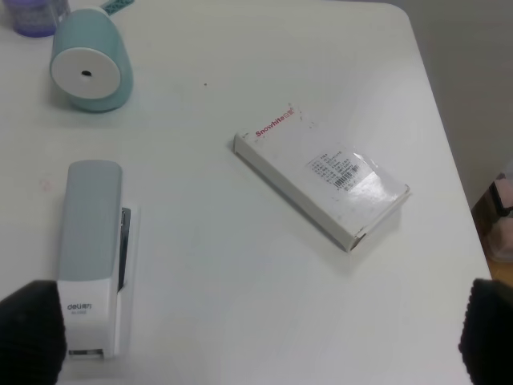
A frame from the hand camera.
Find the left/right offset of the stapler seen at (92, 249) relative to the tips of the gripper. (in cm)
11.2 to the left
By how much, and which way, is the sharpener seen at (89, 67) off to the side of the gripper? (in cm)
14.2 to the left
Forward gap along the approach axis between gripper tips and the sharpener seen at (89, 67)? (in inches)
13.9
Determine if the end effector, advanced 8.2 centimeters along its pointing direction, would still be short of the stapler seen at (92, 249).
yes
